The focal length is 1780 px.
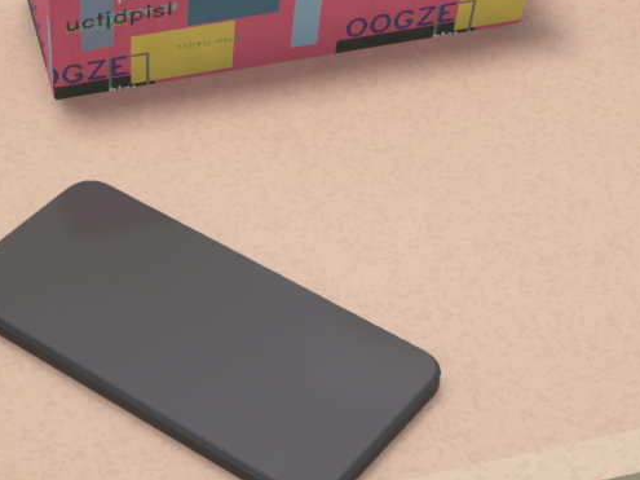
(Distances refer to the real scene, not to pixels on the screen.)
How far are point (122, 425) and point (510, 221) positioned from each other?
16.8 centimetres

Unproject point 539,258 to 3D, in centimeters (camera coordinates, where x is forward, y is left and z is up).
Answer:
(63.8, -7.9, -0.6)

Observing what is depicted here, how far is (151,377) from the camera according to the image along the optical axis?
57.9 centimetres

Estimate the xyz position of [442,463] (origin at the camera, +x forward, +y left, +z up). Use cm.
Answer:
(56.6, -3.9, -7.1)

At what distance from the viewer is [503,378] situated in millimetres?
594

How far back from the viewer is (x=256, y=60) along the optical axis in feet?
2.343

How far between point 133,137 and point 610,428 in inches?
8.64

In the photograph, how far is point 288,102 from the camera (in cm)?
70.0

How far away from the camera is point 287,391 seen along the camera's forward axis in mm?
576

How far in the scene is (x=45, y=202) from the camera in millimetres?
653

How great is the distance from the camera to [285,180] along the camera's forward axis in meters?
0.666

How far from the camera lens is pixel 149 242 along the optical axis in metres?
0.626
